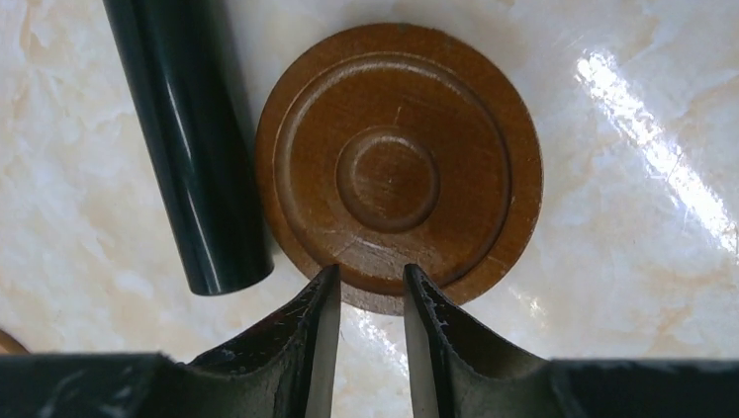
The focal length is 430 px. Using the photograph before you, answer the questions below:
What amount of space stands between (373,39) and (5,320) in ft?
0.989

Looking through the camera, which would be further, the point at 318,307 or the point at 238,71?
the point at 238,71

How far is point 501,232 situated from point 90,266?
221 millimetres

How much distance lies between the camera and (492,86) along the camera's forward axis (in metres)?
0.138

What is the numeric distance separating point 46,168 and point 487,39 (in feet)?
0.752

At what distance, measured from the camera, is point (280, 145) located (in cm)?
16.9

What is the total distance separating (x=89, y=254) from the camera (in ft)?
0.777

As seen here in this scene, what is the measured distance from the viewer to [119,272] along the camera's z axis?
23.3cm

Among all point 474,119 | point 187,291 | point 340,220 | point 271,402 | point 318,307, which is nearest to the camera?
point 271,402

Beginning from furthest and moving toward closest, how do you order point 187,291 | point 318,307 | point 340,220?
point 187,291, point 340,220, point 318,307

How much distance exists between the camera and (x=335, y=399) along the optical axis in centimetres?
21.0

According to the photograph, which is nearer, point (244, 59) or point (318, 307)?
point (318, 307)

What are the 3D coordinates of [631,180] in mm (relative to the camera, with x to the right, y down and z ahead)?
(88, -10, 141)

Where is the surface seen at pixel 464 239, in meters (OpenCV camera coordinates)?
(0.036, 0.011, 0.159)

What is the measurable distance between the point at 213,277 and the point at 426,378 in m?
0.118

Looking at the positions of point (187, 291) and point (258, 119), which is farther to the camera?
point (187, 291)

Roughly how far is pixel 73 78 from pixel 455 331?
21.5 centimetres

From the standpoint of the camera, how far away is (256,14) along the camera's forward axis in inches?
6.57

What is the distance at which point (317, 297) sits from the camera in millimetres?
107

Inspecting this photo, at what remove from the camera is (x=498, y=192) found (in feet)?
0.491

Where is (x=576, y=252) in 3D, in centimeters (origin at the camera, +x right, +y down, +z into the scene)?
(7.6, 1.6, 15.3)

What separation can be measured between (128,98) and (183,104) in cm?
6.4

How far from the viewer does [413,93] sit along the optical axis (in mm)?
149
